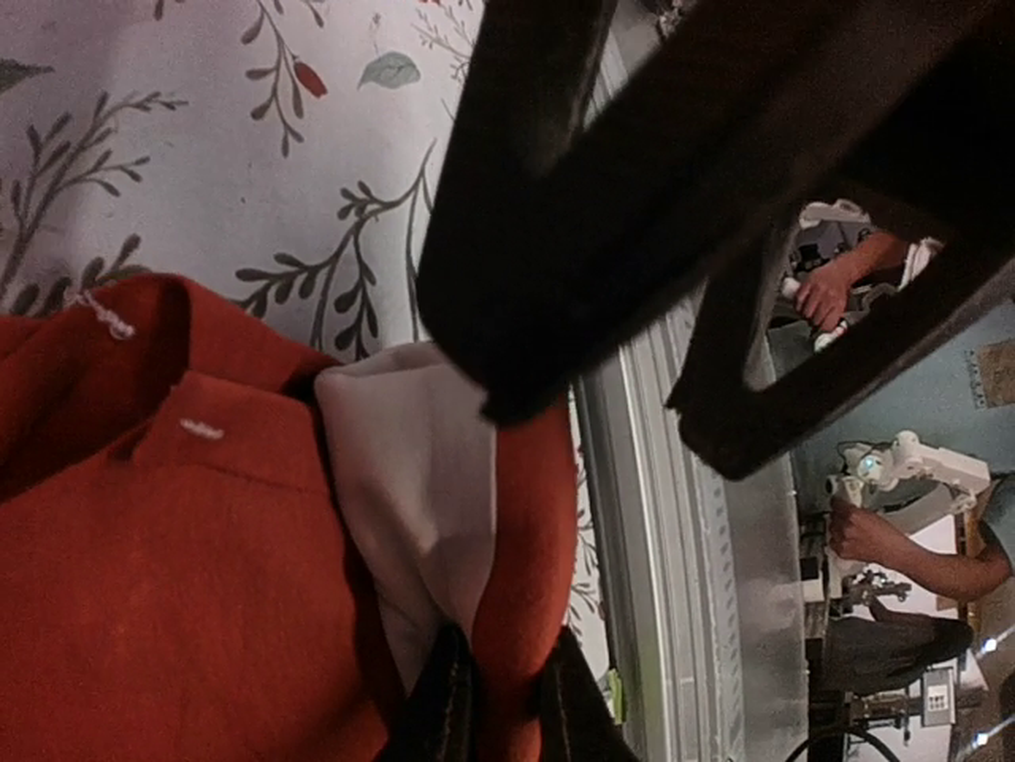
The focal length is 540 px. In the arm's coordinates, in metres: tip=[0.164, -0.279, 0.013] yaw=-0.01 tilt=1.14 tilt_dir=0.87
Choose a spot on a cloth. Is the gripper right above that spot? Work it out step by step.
Cloth: pixel (187, 599)
Where the gripper would land: (436, 637)
Error right in the image ≈ -0.057 m
Error up in the image ≈ 0.009 m
Image right, in the arm's axes = (cos(yaw), sin(yaw)) = (cos(-0.01), sin(-0.01)) = (1.000, -0.010)
Image up, in the arm's axes = (-sin(yaw), cos(yaw)) = (0.010, 1.000)
Move = error right × image right + error up × image up = -0.057 × (1.000, -0.010) + 0.009 × (0.010, 1.000) = (-0.057, 0.010) m
Goal = tip + move = (0.164, -0.279) + (-0.057, 0.010) = (0.107, -0.269) m
Length of the move = √((-0.057)² + 0.010²) = 0.058 m
Lined up (within 0.02 m)? 0.058 ≥ 0.02, so no
